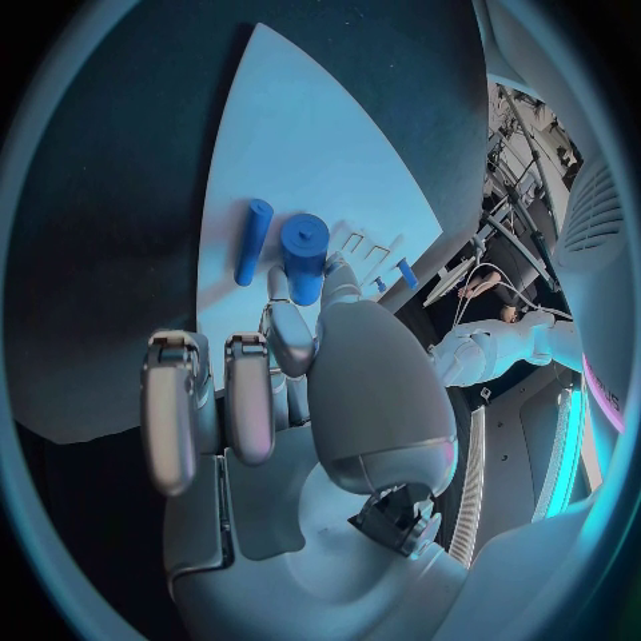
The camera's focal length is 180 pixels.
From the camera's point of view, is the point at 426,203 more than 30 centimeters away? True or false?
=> false
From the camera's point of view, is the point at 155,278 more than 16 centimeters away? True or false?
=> false
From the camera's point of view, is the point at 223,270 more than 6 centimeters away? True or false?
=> true
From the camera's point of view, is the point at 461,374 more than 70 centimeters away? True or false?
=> false
